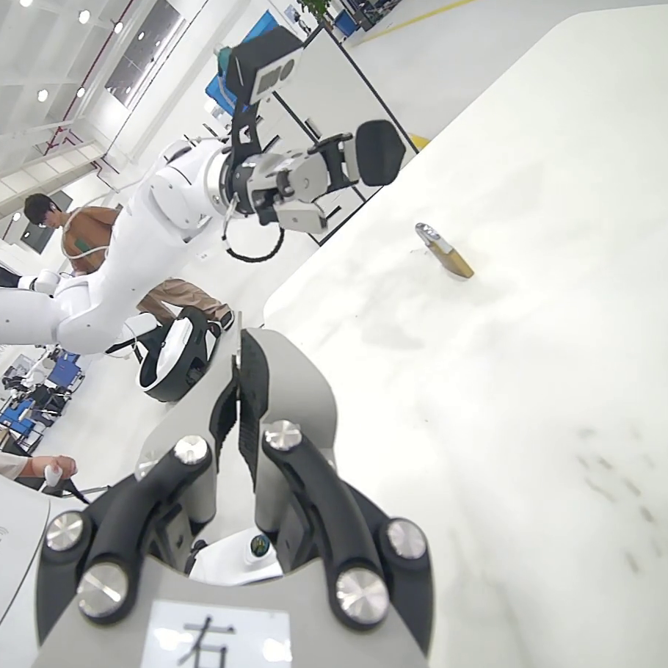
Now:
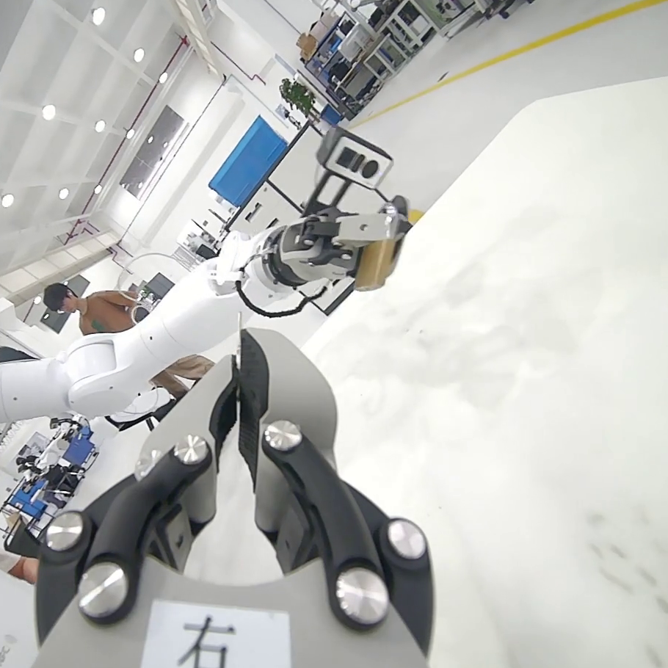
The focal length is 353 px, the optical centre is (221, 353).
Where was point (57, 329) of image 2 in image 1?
[39, 250]
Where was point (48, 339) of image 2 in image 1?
[30, 259]
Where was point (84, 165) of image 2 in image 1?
[65, 63]
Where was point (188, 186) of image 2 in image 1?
[182, 94]
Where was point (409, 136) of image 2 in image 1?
[428, 56]
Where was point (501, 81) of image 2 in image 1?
[532, 5]
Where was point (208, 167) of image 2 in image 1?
[205, 73]
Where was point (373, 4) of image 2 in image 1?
out of view
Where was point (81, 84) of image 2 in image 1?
out of view
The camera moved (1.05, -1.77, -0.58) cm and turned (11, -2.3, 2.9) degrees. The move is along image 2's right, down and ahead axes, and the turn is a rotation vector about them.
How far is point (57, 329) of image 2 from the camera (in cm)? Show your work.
Same point in image 1: (39, 250)
Lens distortion: too large to triangulate
Depth ≈ 576.5 cm
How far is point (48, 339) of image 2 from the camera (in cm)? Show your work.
Same point in image 1: (30, 259)
Lens distortion: too large to triangulate
Depth ≈ 558.7 cm
